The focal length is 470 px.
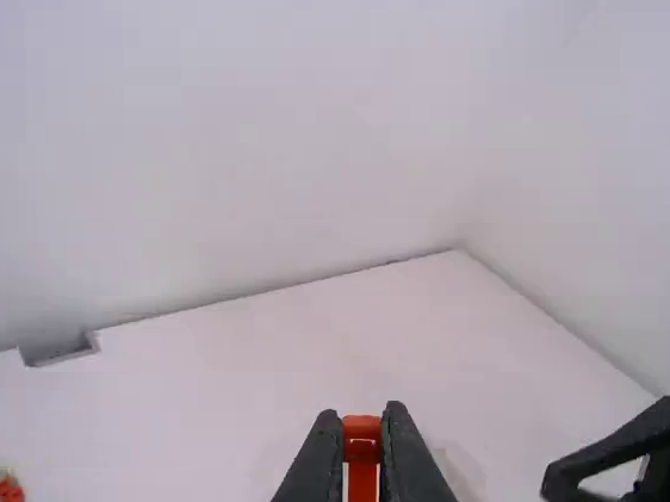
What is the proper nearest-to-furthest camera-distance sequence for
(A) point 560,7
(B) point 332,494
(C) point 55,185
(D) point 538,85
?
1. (B) point 332,494
2. (C) point 55,185
3. (A) point 560,7
4. (D) point 538,85

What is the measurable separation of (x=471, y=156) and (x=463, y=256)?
24.0 cm

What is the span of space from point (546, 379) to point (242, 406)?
0.496m

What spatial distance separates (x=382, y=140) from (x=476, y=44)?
0.689 feet

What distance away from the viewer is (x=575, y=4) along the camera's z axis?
0.802m

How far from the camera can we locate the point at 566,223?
0.869 metres

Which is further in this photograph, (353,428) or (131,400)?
(131,400)

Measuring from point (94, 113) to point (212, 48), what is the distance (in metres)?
0.123

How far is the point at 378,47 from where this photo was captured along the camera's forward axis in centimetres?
57.8

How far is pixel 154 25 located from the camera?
407 millimetres

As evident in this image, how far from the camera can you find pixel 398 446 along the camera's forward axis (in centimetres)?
7.3

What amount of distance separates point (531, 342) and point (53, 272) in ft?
2.367

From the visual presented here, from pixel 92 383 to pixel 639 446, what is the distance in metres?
0.460

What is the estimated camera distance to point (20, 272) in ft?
1.472

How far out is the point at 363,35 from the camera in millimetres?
553

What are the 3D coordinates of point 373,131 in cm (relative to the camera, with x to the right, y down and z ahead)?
(5.5, -16.8, 65.8)

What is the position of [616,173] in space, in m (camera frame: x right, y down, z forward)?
(0.499, -0.137, 0.795)

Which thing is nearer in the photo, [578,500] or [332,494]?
[332,494]

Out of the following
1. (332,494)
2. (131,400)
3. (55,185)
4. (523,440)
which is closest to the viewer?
(332,494)

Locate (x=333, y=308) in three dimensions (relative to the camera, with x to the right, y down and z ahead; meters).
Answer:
(-0.002, 0.085, 0.695)

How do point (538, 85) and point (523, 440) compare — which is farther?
point (538, 85)

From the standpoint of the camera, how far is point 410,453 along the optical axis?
0.070 meters

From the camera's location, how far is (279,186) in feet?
1.969
